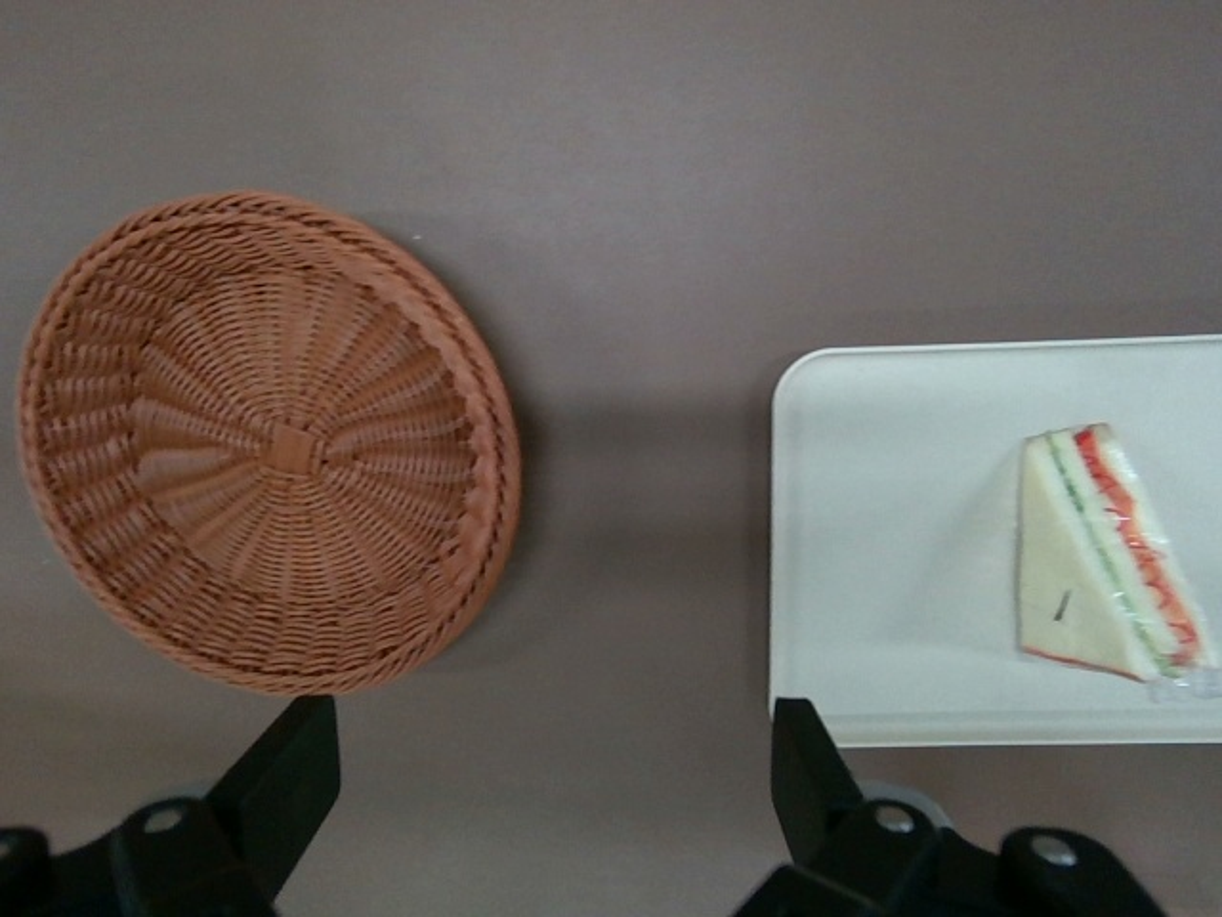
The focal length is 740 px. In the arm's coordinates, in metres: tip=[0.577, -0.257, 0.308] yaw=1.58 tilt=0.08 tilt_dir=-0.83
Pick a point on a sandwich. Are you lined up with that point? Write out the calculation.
Sandwich: at (1096, 566)
Going straight down, the gripper lands at: (621, 447)
Offset right in the image ≈ 0.258 m
Offset up in the image ≈ -0.053 m
Image right, in the arm's axes = (cos(yaw), sin(yaw)) = (cos(1.58), sin(1.58)) = (-0.009, 1.000)
Image up, in the arm's axes = (-sin(yaw), cos(yaw)) = (-1.000, -0.009)
Move = offset right × image right + offset up × image up = 0.258 × (-0.009, 1.000) + (-0.053) × (-1.000, -0.009) = (0.051, 0.258) m
Goal = tip + move = (0.577, -0.257) + (0.051, 0.258) = (0.628, 0.001) m
Length of the move = √(0.051² + 0.258²) = 0.263 m
Lined up (within 0.02 m)? 0.263 ≥ 0.02, so no
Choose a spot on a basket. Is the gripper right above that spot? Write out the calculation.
Basket: at (268, 438)
Going straight down, the gripper lands at: (621, 447)
Offset right in the image ≈ -0.219 m
Offset up in the image ≈ 0.008 m
Image right, in the arm's axes = (cos(yaw), sin(yaw)) = (cos(1.58), sin(1.58)) = (-0.009, 1.000)
Image up, in the arm's axes = (-sin(yaw), cos(yaw)) = (-1.000, -0.009)
Move = offset right × image right + offset up × image up = -0.219 × (-0.009, 1.000) + 0.008 × (-1.000, -0.009) = (-0.006, -0.219) m
Goal = tip + move = (0.577, -0.257) + (-0.006, -0.219) = (0.571, -0.476) m
Length of the move = √((-0.006)² + (-0.219)²) = 0.219 m
Lined up (within 0.02 m)? 0.219 ≥ 0.02, so no
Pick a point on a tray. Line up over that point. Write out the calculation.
Tray: at (879, 533)
Going straight down, the gripper lands at: (621, 447)
Offset right in the image ≈ 0.160 m
Offset up in the image ≈ -0.055 m
Image right, in the arm's axes = (cos(yaw), sin(yaw)) = (cos(1.58), sin(1.58)) = (-0.009, 1.000)
Image up, in the arm's axes = (-sin(yaw), cos(yaw)) = (-1.000, -0.009)
Move = offset right × image right + offset up × image up = 0.160 × (-0.009, 1.000) + (-0.055) × (-1.000, -0.009) = (0.054, 0.160) m
Goal = tip + move = (0.577, -0.257) + (0.054, 0.160) = (0.631, -0.097) m
Length of the move = √(0.054² + 0.160²) = 0.169 m
Lined up before the move (within 0.02 m)? 0.169 ≥ 0.02, so no
